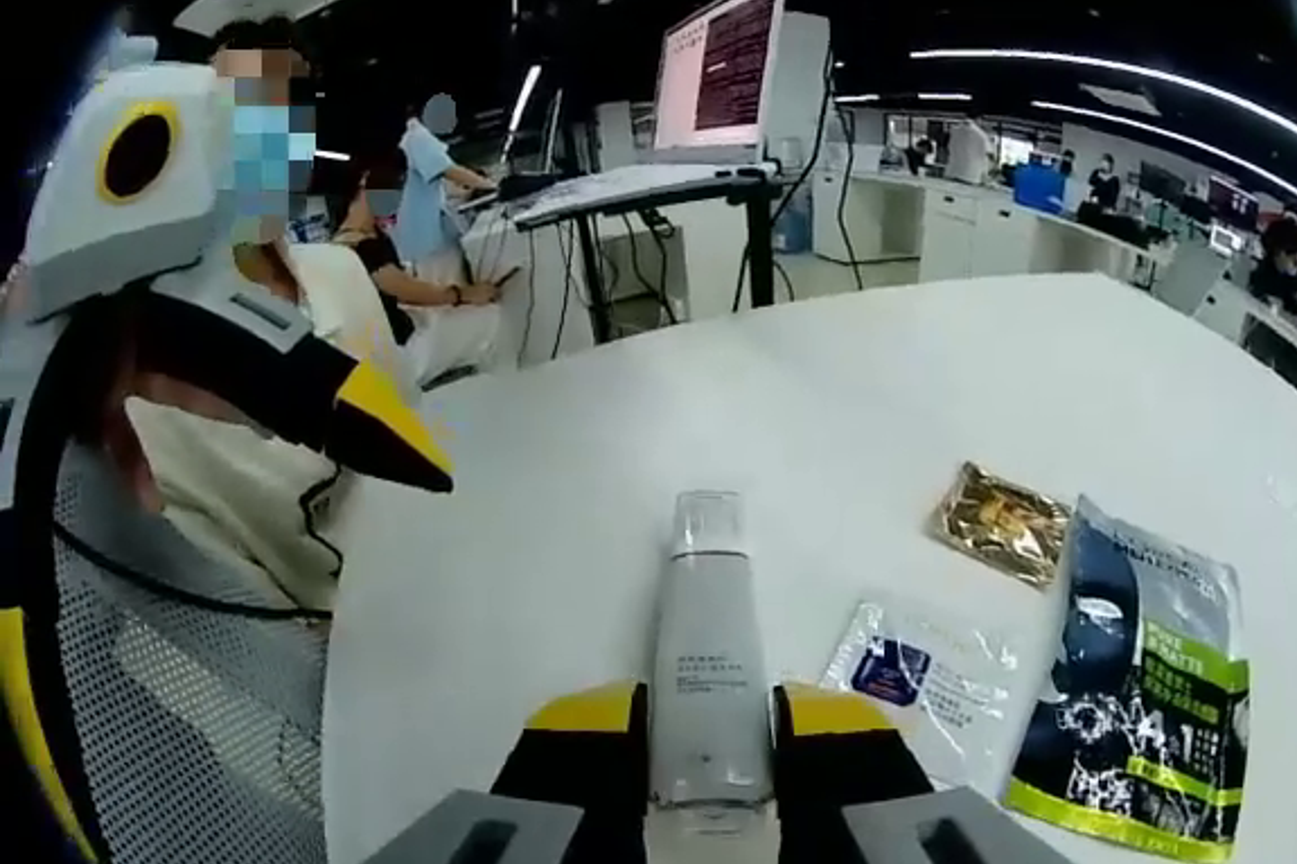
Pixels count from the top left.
Would moving the gripper leftward in the image take it from the gold packet at pixel (1004,519) toward the white bottle at pixel (704,646)?
yes

In the camera image, which one lacks the other on its right side: the gold packet at pixel (1004,519) or the white bottle at pixel (704,646)?
the gold packet

